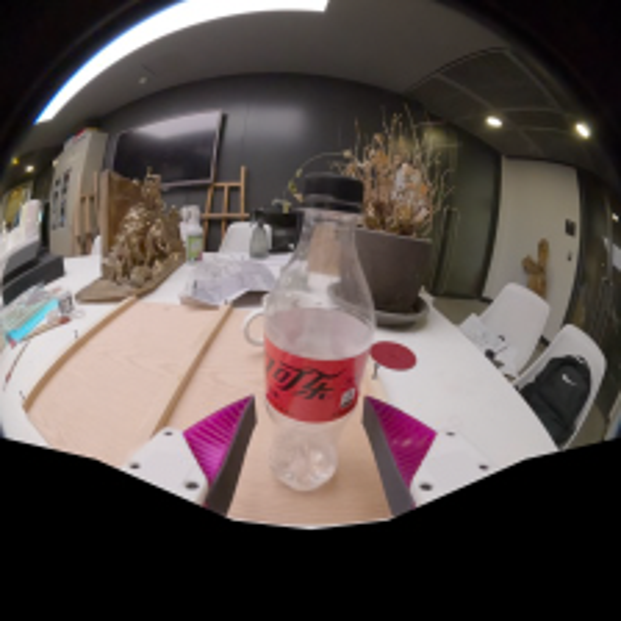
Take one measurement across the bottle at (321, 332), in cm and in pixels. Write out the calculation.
Actual size ≈ 5.3 cm
Opposite edges: (268, 329), (370, 336)
Size in pixels = √((370 - 268)² + (336 - 329)²) = 102 px
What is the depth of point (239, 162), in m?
2.090
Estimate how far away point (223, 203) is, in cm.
225.2
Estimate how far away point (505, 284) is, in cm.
282.9
